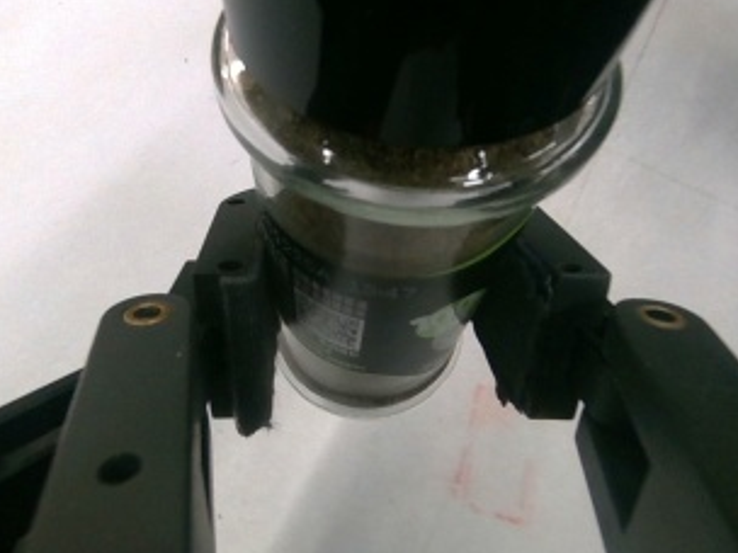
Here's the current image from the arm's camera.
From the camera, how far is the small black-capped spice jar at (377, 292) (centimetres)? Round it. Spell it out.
Eight centimetres
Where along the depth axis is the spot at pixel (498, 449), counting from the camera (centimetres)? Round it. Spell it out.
Nineteen centimetres
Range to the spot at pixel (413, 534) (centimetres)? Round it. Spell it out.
Seventeen centimetres
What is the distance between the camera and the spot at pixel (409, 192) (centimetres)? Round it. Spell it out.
Six centimetres
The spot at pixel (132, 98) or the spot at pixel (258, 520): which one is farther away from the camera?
The spot at pixel (132, 98)
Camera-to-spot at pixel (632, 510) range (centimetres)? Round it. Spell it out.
Seven centimetres
